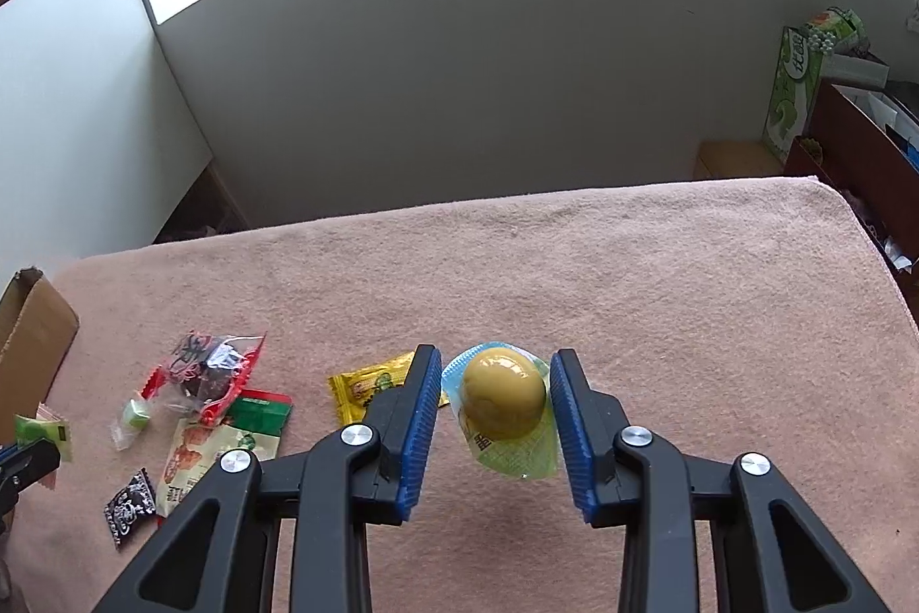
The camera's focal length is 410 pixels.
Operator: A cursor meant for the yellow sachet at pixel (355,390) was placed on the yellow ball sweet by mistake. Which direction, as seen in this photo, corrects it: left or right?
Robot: Left
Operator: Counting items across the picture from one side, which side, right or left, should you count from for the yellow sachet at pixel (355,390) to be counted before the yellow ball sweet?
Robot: Left
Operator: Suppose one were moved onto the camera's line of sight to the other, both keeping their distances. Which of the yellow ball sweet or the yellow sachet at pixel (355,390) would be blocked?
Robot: The yellow sachet
